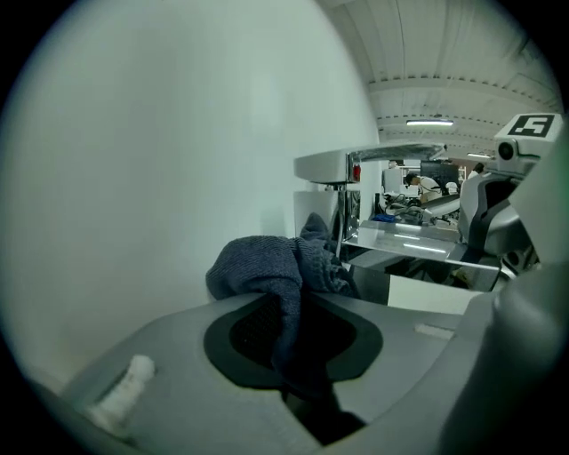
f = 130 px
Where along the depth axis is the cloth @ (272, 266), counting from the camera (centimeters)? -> 9.7
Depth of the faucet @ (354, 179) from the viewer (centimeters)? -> 7.9
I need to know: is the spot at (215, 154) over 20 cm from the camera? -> no
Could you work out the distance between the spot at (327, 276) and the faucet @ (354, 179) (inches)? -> 3.0
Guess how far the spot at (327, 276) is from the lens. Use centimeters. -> 10.2
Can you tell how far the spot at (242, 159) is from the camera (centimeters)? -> 10.8
